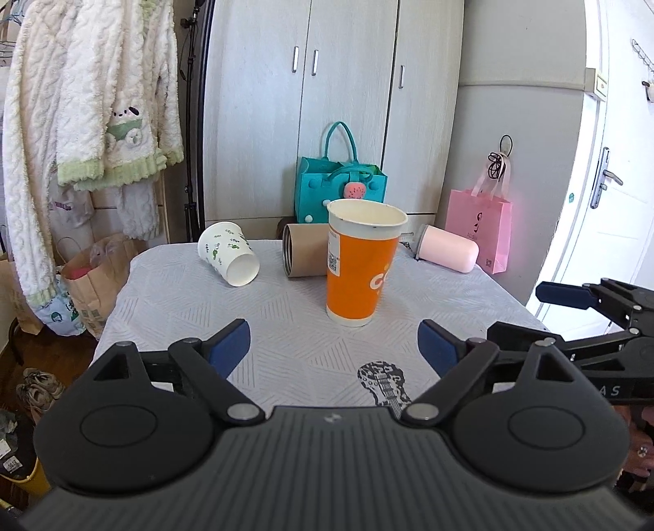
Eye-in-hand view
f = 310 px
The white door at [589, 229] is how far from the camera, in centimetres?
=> 77.7
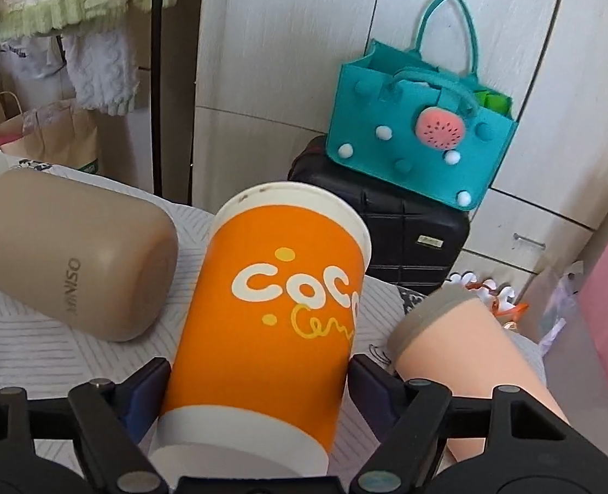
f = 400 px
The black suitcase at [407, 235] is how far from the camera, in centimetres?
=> 71.9
